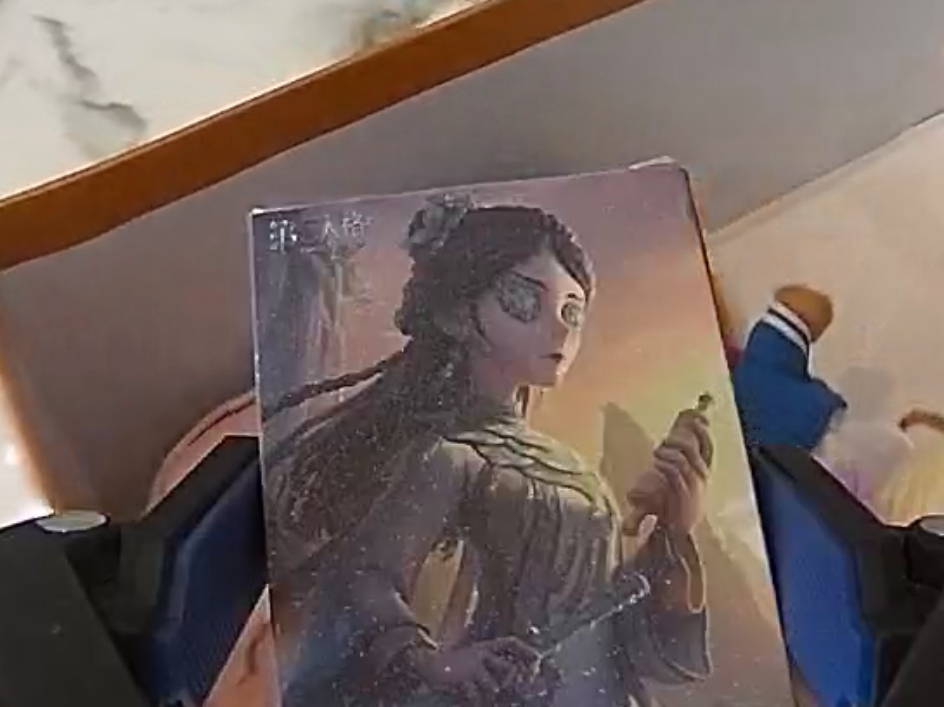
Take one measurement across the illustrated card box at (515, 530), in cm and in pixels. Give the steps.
Real size ≈ 5.1 cm
Opposite edges: (270, 559), (754, 503)
Apparent size = √((754 - 270)² + (559 - 503)²) = 487 px
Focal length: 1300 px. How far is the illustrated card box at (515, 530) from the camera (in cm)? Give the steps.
Depth = focal length · real size / apparent size = 1300 · 5.1 / 487 = 13.6 cm
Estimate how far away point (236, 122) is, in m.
0.25
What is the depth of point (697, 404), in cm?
13.9
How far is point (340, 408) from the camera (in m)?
0.14
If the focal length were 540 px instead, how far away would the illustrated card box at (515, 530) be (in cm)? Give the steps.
Depth = focal length · real size / apparent size = 540 · 5.1 / 487 = 5.7 cm
